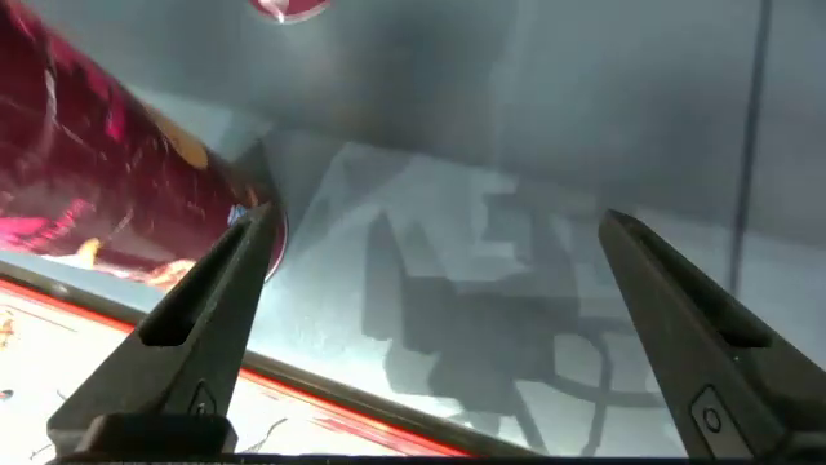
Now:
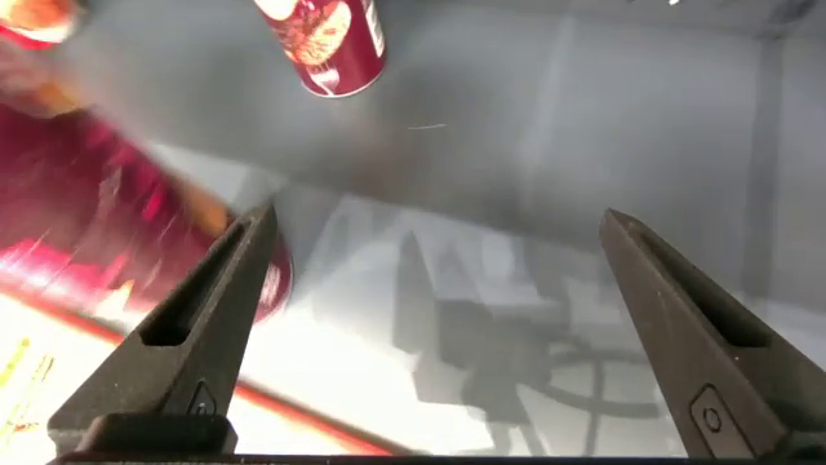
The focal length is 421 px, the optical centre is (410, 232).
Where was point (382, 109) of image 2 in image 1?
[340, 36]
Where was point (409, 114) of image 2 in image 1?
[370, 41]
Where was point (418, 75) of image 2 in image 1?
out of view
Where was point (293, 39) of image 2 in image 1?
out of view
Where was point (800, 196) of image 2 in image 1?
[794, 123]
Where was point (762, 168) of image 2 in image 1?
[755, 93]
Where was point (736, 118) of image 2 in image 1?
[729, 38]
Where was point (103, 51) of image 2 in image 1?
out of view
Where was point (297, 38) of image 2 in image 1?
out of view
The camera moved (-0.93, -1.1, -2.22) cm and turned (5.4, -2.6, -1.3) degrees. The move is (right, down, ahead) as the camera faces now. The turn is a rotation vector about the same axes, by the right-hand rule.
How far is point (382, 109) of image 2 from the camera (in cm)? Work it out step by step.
Same point in image 1: (340, 36)
Lens distortion: small
Corrected for the turn = (340, 36) rotated by (-5.4, 2.6, 1.3) degrees = (366, 82)
Shift in y = 82 − 109 = -27 px
Pixels from centre = 82 − 232 = -150 px
Depth = (focal length × move down − pixels from centre × move ahead) ÷ shift = (421 × (-1.1) − (-150) × (-2.22)) ÷ (-27) = (-463.1 − 333) ÷ (-27) = -796.1 ÷ (-27) = 29.5 cm
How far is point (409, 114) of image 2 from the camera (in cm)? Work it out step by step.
Same point in image 1: (370, 41)
Lens distortion: small
Corrected for the turn = (370, 41) rotated by (-5.4, 2.6, 1.3) degrees = (394, 87)
Shift in y = 87 − 114 = -27 px
Pixels from centre = 87 − 232 = -145 px
Depth = (focal length × move down − pixels from centre × move ahead) ÷ shift = (421 × (-1.1) − (-145) × (-2.22)) ÷ (-27) = (-463.1 − 321.9) ÷ (-27) = -785 ÷ (-27) = 29.1 cm
